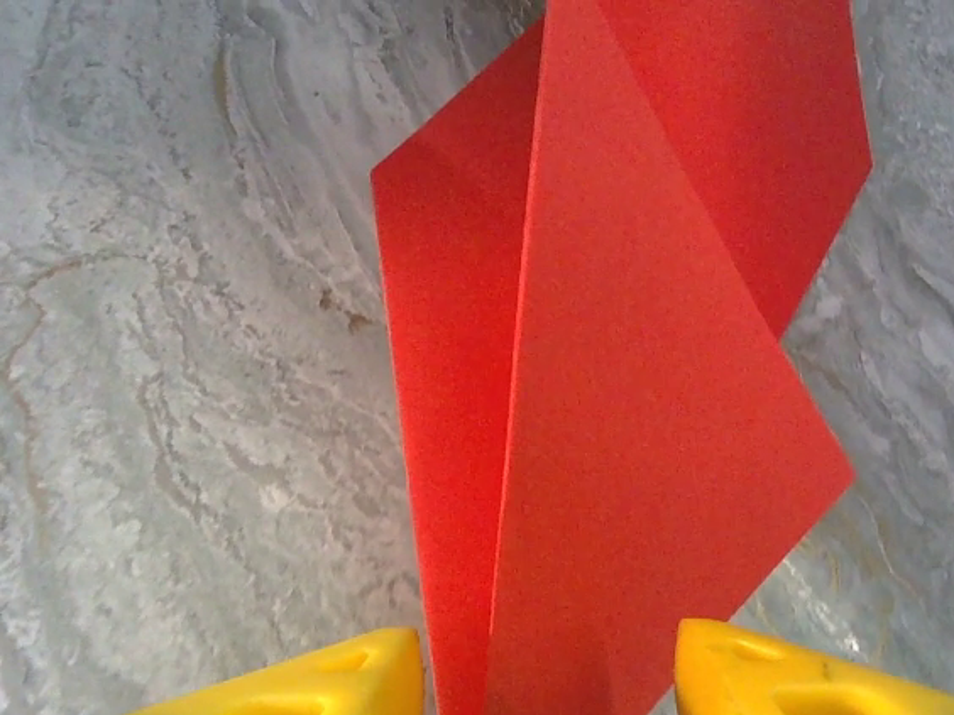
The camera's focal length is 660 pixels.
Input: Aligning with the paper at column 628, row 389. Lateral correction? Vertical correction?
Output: 1.1 centimeters right; 3.5 centimeters up
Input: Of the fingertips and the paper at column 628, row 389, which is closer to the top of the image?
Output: the paper at column 628, row 389
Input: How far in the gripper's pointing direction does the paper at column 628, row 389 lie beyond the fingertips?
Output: approximately 1.4 centimeters
